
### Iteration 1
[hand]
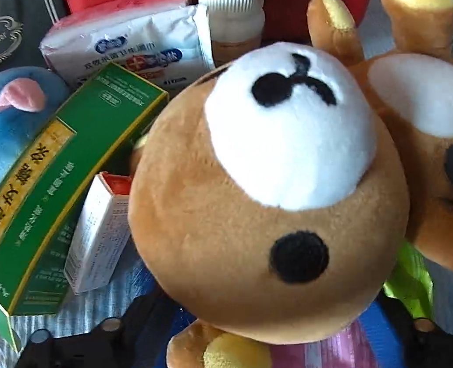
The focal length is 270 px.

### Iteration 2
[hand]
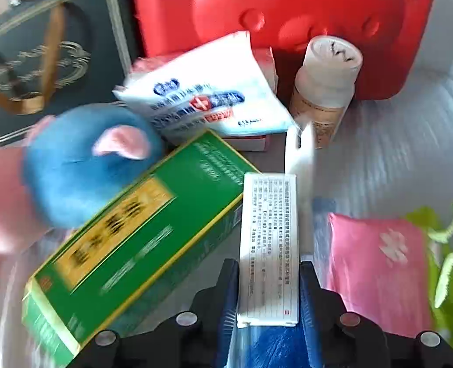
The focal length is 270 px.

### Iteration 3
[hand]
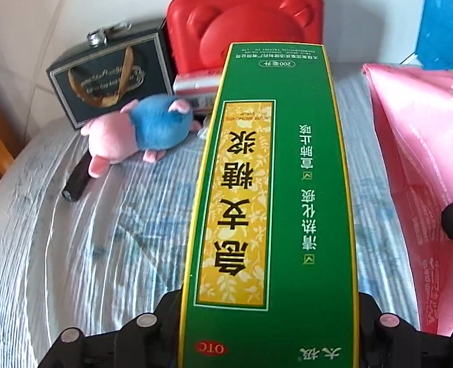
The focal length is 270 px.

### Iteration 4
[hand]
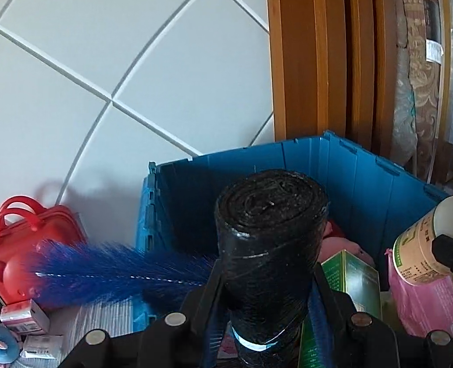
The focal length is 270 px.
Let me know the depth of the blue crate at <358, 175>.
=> about 47.9 centimeters
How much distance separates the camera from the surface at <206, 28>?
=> about 68.9 centimeters
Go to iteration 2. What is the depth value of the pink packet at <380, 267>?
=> about 15.0 centimeters
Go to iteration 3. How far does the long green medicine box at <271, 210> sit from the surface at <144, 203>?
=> about 36.1 centimeters
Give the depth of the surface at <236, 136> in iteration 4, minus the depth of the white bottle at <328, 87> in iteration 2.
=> 65.9 centimeters
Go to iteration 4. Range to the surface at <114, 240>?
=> about 79.8 centimeters
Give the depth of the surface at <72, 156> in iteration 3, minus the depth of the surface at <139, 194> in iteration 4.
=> -24.9 centimeters
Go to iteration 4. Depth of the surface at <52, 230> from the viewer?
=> about 55.3 centimeters
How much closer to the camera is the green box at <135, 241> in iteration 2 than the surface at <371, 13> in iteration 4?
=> 55.3 centimeters
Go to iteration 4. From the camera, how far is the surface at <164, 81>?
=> about 70.4 centimeters
